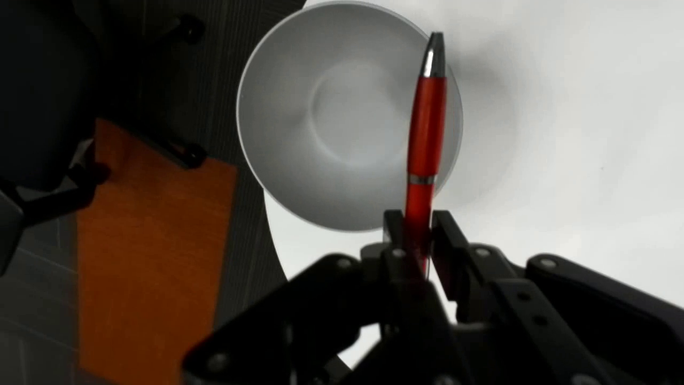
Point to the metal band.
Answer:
(422, 179)

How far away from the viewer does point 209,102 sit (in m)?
1.147

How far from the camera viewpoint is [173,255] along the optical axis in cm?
139.3

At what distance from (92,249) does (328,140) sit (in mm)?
1471

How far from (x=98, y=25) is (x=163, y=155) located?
428 millimetres

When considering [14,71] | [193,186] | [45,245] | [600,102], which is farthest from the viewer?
[45,245]

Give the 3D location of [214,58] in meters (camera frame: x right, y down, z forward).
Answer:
(-0.363, -0.380, 1.097)

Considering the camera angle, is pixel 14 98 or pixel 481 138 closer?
pixel 481 138

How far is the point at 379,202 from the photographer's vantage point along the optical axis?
1.147 feet

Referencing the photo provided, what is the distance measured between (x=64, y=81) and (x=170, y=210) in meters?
0.652

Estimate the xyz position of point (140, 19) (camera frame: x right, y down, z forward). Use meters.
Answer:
(-0.576, -0.493, 1.107)

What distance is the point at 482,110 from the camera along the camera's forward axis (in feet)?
1.091

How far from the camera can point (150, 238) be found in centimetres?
138.6

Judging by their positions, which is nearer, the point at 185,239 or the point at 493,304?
the point at 493,304

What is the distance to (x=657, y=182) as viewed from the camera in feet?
1.044

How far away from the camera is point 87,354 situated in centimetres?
173.1

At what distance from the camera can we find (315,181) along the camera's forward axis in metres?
0.361
